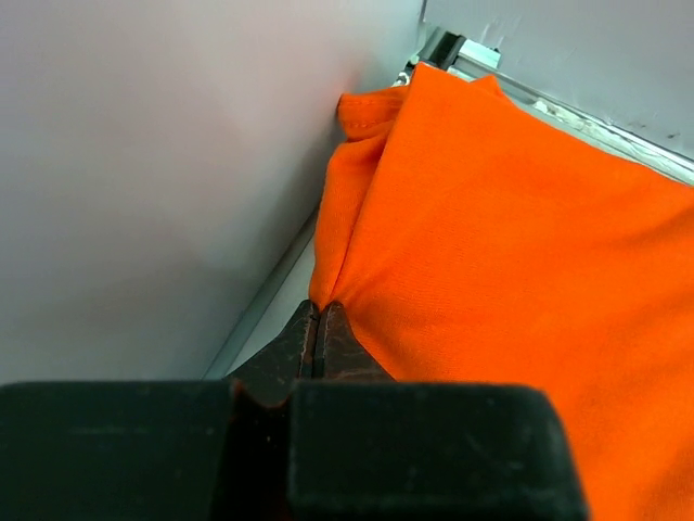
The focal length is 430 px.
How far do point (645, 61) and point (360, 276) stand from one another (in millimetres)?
136

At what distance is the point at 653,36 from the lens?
0.497 feet

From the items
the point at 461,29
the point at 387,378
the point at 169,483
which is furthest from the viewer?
the point at 461,29

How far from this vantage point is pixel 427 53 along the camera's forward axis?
0.201 metres

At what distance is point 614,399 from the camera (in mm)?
141

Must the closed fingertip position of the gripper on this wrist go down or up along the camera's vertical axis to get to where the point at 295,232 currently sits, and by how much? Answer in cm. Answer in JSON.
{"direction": "up", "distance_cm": 3.0}

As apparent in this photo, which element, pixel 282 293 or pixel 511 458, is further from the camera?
pixel 282 293

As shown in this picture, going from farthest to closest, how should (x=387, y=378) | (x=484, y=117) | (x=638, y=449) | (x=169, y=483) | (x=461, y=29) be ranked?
(x=461, y=29) > (x=484, y=117) > (x=638, y=449) > (x=387, y=378) > (x=169, y=483)

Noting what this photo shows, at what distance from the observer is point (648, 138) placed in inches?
7.25

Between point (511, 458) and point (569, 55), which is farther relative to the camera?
point (569, 55)

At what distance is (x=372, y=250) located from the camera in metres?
0.147

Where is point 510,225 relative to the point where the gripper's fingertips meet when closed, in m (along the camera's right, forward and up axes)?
(0.069, 0.008, 0.031)

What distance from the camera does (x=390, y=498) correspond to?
2.9cm

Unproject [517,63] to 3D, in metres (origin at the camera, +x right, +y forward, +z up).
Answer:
(0.080, 0.189, 0.090)

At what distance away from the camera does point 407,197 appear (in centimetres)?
15.4

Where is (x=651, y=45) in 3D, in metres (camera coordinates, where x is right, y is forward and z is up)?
(0.114, 0.154, 0.080)

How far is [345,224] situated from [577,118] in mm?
124

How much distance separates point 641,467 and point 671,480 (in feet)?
0.034

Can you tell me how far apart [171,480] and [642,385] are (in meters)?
0.163

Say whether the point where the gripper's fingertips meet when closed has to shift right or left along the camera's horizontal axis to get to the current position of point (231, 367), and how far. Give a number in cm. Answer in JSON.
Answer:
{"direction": "left", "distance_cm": 3.7}

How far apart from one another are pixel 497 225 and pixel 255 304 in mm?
98

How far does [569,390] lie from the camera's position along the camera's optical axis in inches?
5.65

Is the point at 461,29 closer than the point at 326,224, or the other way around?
the point at 326,224

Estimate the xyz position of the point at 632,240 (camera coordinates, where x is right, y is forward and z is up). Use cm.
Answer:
(11.1, 16.0, 0.9)

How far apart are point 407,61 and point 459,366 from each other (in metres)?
0.140

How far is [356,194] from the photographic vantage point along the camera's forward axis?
154 mm

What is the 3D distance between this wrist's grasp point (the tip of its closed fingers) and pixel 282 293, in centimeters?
2.9
